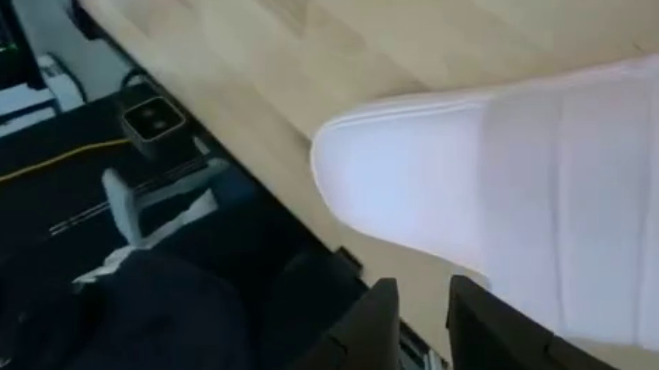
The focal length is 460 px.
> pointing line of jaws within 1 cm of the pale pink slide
No
